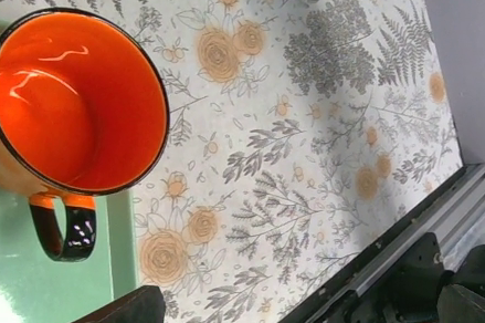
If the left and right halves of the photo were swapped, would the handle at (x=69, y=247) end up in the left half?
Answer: no
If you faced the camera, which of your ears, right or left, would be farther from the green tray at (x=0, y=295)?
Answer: left
